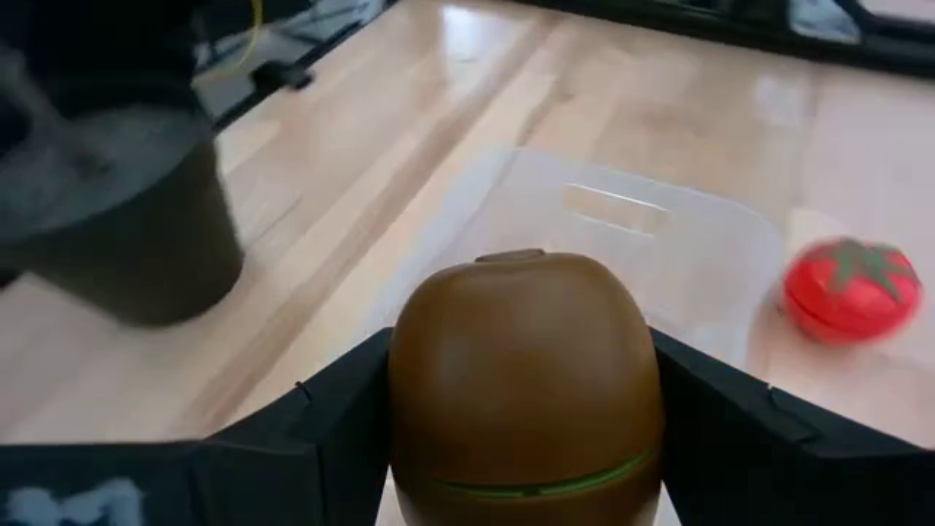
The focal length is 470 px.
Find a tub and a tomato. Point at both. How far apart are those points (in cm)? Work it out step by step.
Tub: pixel (642, 240), depth ≈ 28.9 cm
Tomato: pixel (852, 287), depth ≈ 21.5 cm
Gap across the image ≈ 7.5 cm
Depth gap = 28.9 − 21.5 = 7.4 cm
Distance = √(gap across the image² + depth gap²) = √(7.5² + 7.4²) = 10.5 cm
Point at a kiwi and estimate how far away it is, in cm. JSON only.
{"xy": [520, 383], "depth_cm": 6.9}
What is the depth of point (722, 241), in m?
0.285
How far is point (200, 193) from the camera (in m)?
0.226
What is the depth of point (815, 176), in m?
0.316
